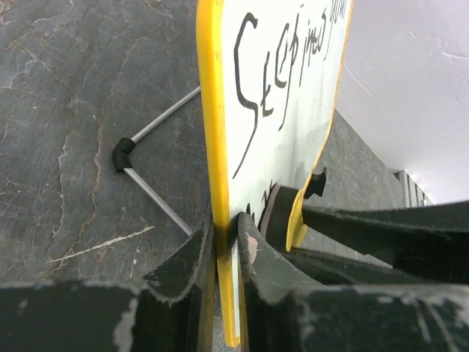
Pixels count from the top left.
In this wrist-camera image, is the board at (270,43) closer to the camera than the small stand at (125,147) or farther from it?
Answer: closer
Does the gripper have to shift right to be in line with the small stand at (125,147), which stays put?
Answer: Nope
Is moving the gripper left a move away from the board at (270,43)?
Answer: Yep
Up or down in the image: which way must the board at (270,43) move to reach the small stand at (125,147)?
Answer: down
